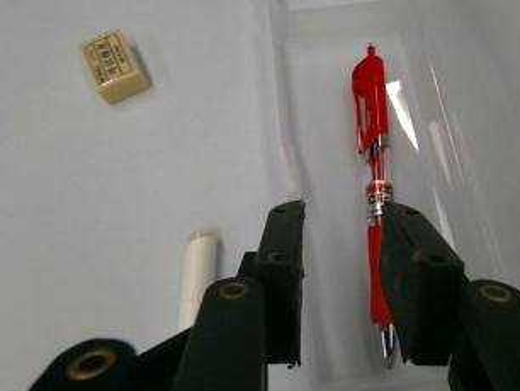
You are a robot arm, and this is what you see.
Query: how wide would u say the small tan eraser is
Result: 0.9 inches wide.
